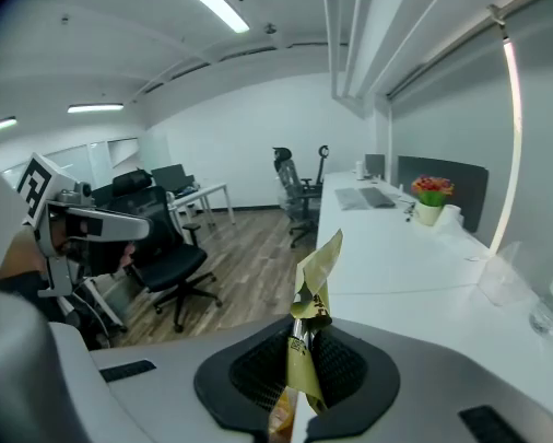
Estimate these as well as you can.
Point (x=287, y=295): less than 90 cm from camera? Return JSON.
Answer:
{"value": false}
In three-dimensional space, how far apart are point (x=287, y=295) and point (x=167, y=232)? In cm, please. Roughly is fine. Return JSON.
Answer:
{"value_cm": 119}
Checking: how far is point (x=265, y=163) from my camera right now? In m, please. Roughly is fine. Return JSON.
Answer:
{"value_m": 3.19}
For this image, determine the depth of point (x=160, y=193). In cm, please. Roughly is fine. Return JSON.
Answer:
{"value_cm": 136}
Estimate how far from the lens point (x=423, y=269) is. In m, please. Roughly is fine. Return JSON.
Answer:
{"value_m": 0.30}
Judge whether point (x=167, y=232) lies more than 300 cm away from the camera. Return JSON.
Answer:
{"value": false}
